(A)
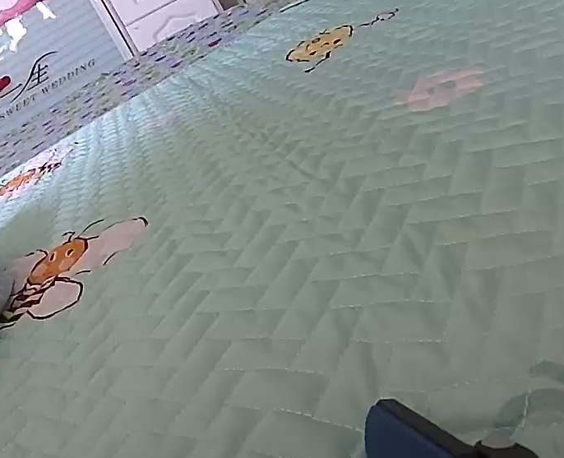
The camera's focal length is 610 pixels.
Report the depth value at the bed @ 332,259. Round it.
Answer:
9 inches
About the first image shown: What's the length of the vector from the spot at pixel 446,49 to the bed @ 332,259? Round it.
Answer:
9 inches
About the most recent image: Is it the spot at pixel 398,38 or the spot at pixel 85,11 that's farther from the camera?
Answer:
the spot at pixel 85,11
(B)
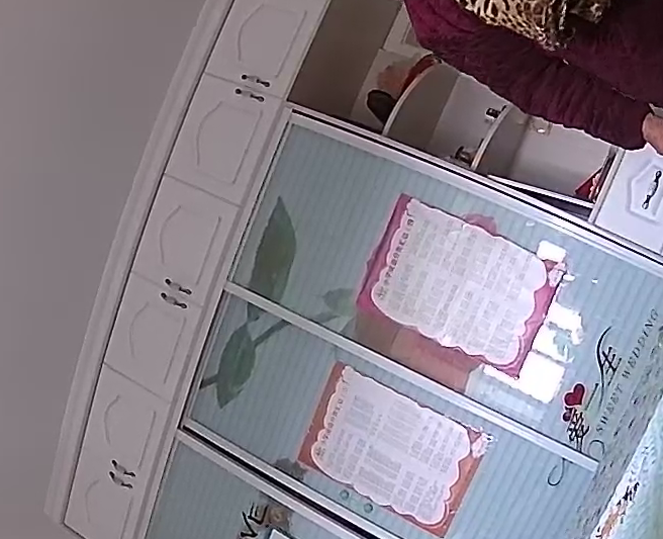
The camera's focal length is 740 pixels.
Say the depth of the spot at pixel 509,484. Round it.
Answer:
99 inches
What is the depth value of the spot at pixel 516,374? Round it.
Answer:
98 inches
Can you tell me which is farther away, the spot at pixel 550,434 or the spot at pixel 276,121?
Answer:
the spot at pixel 276,121
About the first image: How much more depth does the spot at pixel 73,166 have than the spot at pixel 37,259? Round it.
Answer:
9 inches
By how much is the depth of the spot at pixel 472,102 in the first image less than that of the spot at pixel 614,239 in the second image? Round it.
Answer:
81 inches
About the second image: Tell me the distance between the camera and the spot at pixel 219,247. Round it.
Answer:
116 inches
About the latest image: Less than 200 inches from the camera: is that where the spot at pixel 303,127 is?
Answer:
yes
